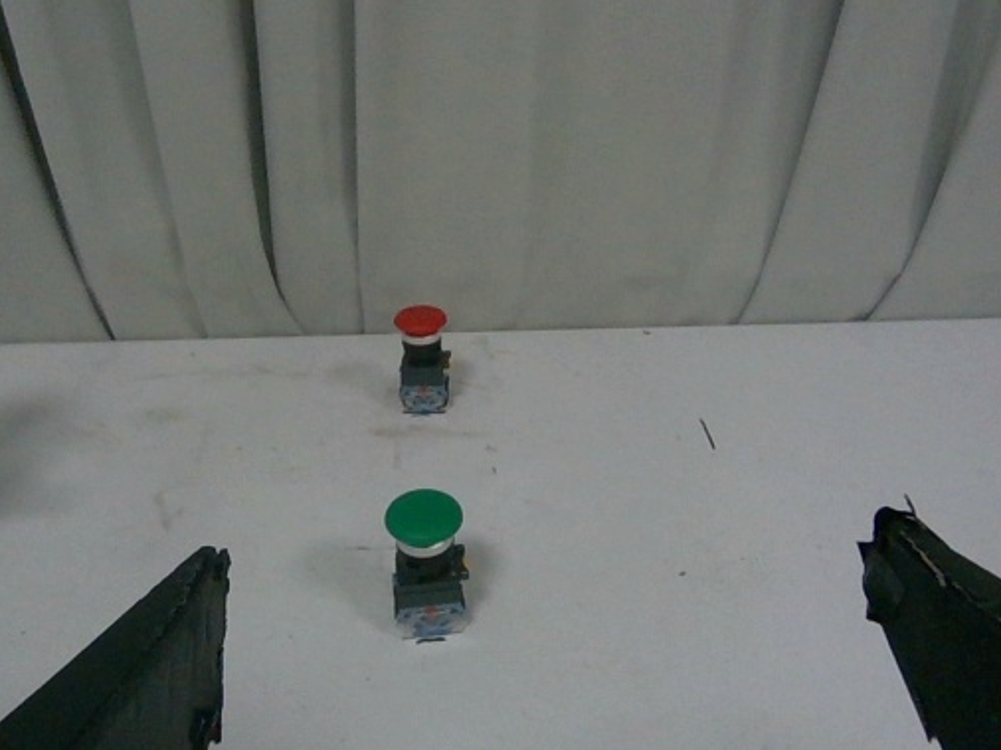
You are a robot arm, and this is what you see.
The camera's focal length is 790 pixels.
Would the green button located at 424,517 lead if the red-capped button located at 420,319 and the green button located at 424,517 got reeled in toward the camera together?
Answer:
Yes
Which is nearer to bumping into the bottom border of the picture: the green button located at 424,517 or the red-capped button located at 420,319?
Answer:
The green button
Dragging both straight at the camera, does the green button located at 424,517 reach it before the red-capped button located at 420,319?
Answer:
Yes
